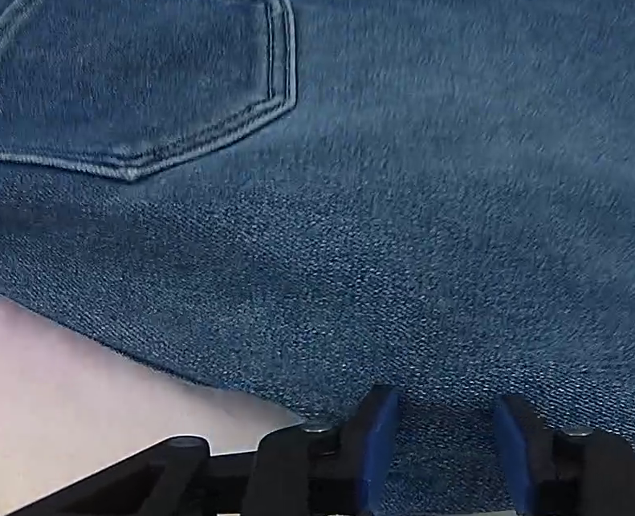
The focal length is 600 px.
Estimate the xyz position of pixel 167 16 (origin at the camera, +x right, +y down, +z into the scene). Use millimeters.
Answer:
(-63, -94, 220)

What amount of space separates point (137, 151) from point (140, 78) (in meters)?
0.035

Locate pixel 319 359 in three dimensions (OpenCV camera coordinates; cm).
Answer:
(0.0, 2.7, 16.1)

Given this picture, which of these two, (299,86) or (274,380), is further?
(299,86)

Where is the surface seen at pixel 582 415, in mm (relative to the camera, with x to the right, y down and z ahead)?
(67, 41, 141)

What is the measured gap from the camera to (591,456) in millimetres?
88

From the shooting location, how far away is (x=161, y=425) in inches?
6.66

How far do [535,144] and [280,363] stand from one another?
0.353 ft

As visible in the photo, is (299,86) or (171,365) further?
(299,86)

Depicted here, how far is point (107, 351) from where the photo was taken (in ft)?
0.593

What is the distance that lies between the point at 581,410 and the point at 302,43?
0.160 metres

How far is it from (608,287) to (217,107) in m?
0.140

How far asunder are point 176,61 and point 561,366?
0.169 metres

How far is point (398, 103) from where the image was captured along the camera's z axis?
0.196m

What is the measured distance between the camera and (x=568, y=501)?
0.089 meters

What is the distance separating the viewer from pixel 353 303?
0.541 ft

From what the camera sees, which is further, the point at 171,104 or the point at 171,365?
the point at 171,104

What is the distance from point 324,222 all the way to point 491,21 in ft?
0.381

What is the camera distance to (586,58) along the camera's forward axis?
0.209m

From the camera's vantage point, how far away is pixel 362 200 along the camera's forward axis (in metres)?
0.176

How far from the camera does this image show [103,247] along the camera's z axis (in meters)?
0.184
